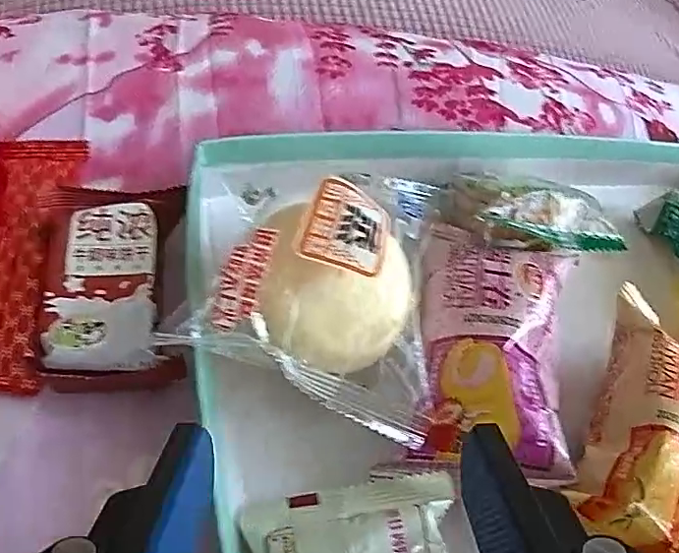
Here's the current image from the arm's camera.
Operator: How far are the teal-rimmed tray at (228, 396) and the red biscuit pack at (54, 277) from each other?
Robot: 7.0 centimetres
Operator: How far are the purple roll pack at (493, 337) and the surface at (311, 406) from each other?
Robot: 6.4 centimetres
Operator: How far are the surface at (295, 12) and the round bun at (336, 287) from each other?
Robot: 25.2 centimetres
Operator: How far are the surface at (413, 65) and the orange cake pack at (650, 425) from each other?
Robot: 22.6 centimetres
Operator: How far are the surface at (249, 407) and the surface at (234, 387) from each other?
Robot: 0.8 centimetres
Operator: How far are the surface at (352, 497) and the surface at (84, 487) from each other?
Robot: 8.4 centimetres
